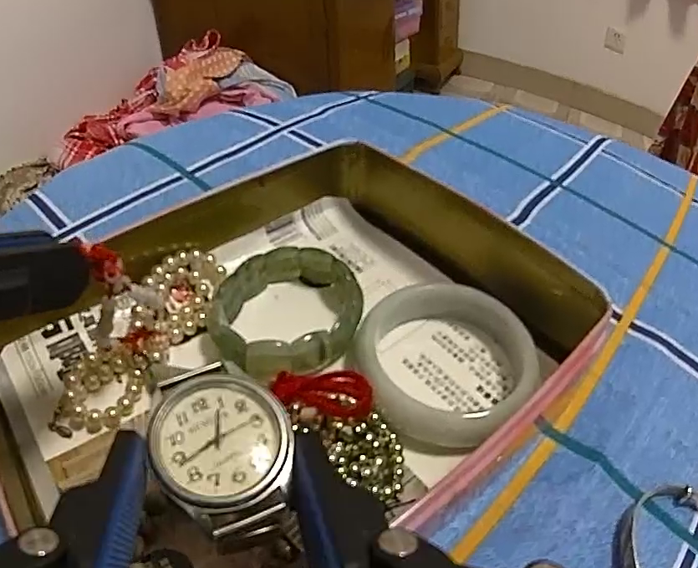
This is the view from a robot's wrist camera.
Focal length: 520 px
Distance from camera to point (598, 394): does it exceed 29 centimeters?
no

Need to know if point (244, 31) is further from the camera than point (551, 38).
no

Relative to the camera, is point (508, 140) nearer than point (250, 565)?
no

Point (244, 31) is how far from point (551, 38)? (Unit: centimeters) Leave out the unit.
137

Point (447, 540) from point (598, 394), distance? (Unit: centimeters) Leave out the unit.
9

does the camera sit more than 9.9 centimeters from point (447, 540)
yes

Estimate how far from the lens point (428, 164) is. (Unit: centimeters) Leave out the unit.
30

